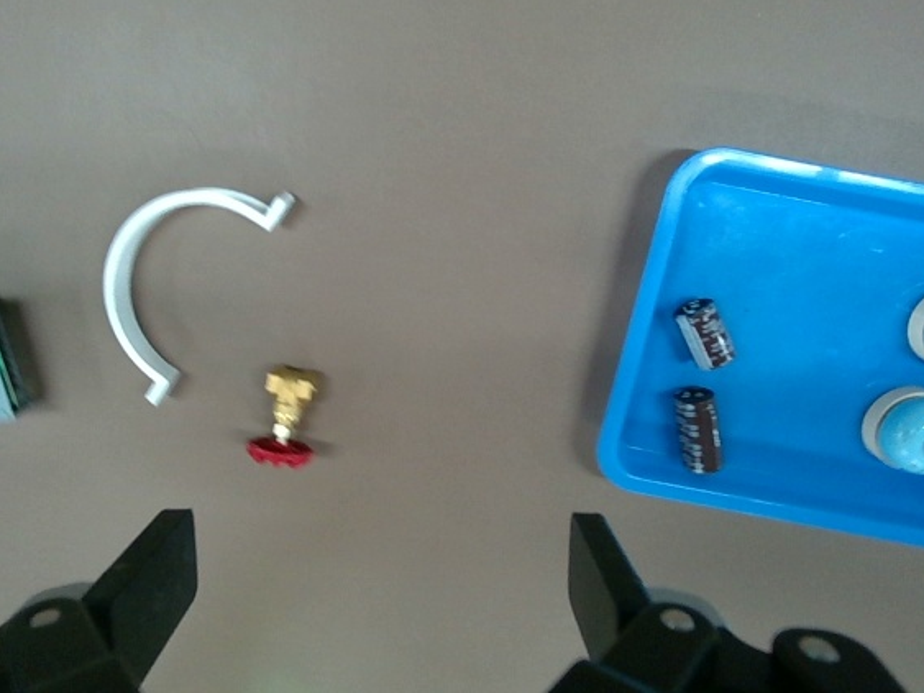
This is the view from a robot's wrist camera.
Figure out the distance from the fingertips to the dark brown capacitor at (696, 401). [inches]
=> 14.8
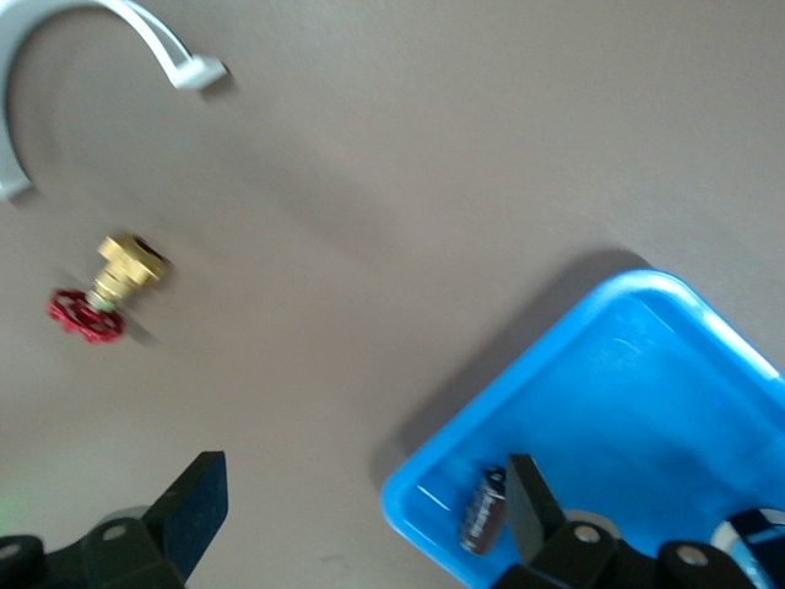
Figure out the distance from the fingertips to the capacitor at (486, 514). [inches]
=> 8.4
